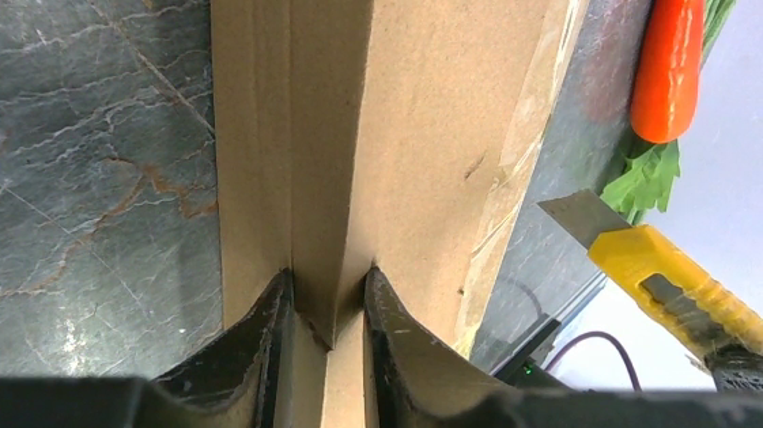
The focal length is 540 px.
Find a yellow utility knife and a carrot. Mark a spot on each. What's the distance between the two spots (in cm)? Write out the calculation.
Yellow utility knife: at (649, 268), depth ≈ 15.7 cm
Carrot: at (668, 75), depth ≈ 37.0 cm
Offset in the image plane ≈ 18.1 cm
Depth offset = 37.0 - 15.7 = 21.3 cm
Total distance = √(offset in the image plane² + depth offset²) = √(18.1² + 21.3²) = 28.0 cm
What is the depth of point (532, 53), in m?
0.138
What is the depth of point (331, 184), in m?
0.111
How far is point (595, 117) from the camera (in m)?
0.373
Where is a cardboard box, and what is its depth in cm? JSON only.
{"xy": [396, 25], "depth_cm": 9.4}
